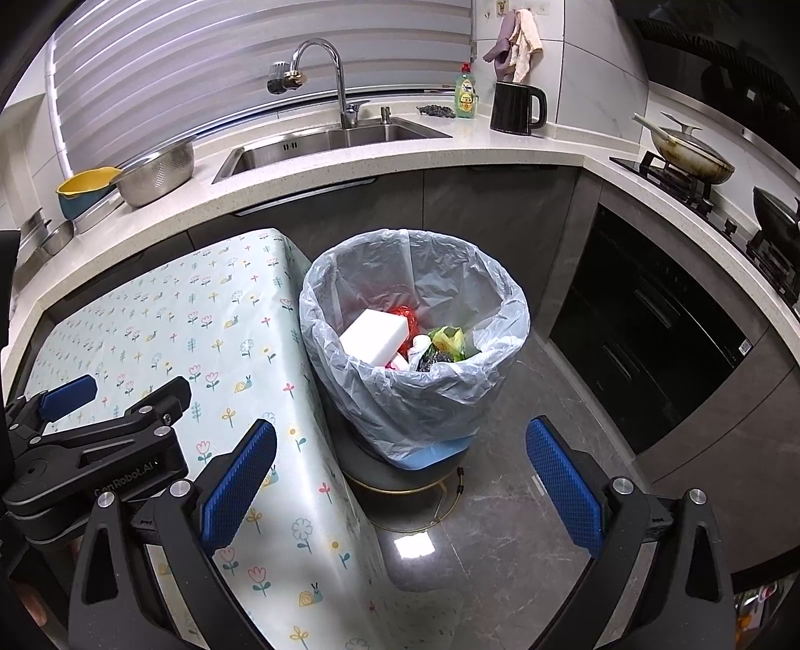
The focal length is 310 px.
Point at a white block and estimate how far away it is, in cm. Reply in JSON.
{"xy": [375, 335], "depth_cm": 39.8}
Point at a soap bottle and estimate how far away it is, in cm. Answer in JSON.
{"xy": [464, 93], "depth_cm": 81.2}
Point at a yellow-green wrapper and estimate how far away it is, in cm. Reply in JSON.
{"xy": [447, 340], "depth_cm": 44.4}
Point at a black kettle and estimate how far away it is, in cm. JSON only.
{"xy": [514, 108], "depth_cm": 66.5}
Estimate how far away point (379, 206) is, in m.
0.614
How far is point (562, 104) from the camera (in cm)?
64.7
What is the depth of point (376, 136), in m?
0.857
